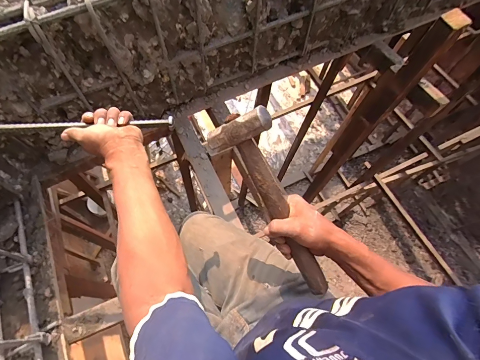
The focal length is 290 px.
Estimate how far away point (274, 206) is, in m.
0.44
